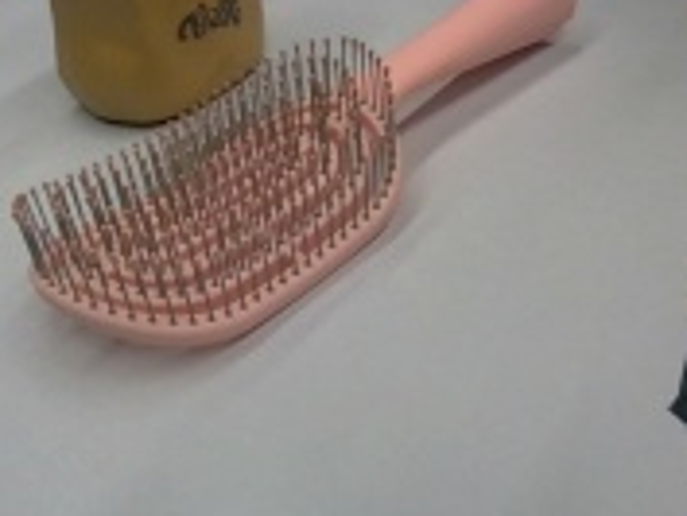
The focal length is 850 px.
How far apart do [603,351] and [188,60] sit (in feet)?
0.600

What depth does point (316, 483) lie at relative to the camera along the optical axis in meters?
0.180

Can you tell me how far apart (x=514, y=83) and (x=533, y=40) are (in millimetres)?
21

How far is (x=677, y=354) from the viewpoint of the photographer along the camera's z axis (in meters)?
0.202

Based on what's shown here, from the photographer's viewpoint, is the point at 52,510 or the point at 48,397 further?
the point at 48,397

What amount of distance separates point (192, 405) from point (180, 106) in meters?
0.147

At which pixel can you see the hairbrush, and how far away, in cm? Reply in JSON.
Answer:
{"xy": [234, 199], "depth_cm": 24.2}

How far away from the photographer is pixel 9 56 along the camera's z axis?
0.396m

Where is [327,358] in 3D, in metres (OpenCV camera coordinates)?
(-0.004, 0.025, 0.210)

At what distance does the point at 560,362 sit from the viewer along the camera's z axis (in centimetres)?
20.3

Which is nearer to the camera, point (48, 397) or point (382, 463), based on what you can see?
point (382, 463)

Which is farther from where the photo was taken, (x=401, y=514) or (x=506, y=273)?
(x=506, y=273)

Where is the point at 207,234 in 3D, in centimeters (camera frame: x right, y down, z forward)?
(-3.8, -0.6, 23.0)

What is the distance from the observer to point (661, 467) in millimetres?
176

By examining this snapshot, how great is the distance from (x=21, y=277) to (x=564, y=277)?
0.158m

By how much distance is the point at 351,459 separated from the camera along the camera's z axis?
0.605 ft

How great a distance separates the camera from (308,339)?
0.712 ft

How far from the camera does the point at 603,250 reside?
23.4 cm
